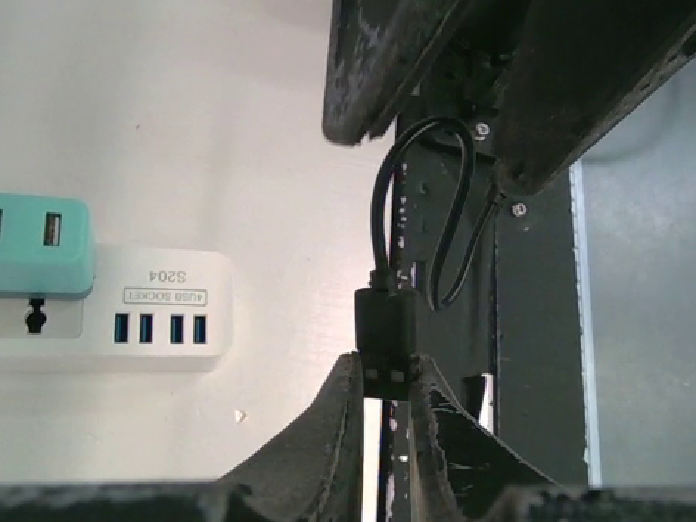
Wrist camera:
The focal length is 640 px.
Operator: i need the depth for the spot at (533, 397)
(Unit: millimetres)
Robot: 343 millimetres
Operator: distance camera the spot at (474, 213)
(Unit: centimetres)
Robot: 37.6 centimetres
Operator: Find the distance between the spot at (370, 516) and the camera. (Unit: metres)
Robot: 0.299 metres
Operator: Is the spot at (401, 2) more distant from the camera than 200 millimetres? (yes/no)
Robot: No
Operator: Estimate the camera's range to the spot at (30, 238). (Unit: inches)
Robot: 8.8 inches
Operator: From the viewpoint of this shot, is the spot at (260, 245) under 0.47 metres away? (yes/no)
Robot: Yes
